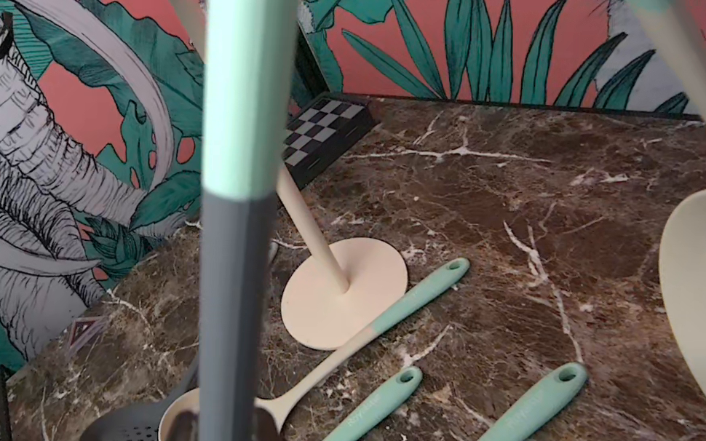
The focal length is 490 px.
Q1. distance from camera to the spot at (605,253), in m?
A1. 0.481 metres.

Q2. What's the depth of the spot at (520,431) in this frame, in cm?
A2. 39.3 centimetres.

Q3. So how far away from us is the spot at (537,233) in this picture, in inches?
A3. 20.5 inches.

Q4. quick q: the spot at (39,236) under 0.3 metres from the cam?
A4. No.

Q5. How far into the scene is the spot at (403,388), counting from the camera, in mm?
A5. 438 millimetres.

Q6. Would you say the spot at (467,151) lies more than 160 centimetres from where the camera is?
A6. No.

